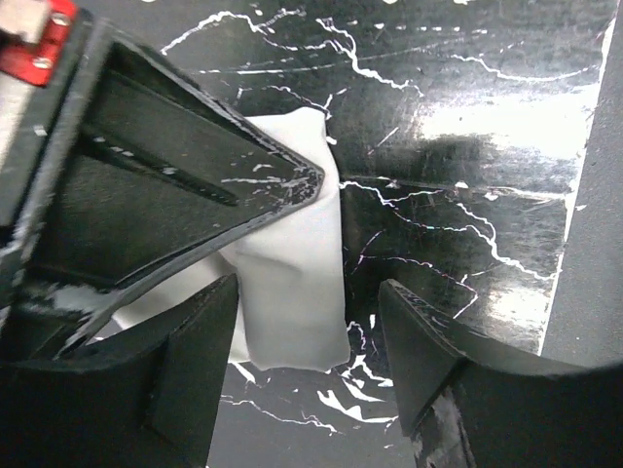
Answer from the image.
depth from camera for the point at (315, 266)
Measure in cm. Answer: ~15.3 cm
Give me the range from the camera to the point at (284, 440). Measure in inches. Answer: ~7.3 in
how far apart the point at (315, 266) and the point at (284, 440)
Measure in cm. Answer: ~9.5 cm
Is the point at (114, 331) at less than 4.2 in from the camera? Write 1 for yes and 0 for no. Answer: 0
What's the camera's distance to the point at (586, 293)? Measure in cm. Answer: ~13.3 cm
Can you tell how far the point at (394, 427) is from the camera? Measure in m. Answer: ~0.165 m
